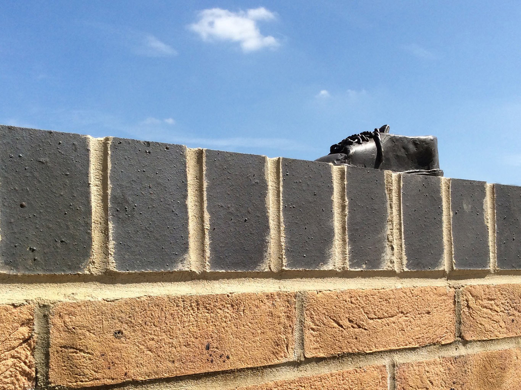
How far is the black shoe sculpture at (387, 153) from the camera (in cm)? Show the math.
Edges: (315, 160), (443, 176)
Physical size: about 16.4 cm
Size in the image = sqrt((443 - 315)^2 + (176 - 160)^2) = 129 px
Focal length: about 580 px
Distance from the camera = focal length * physical size / size in the image = 580 * 16.4 / 129 = 73.7 cm
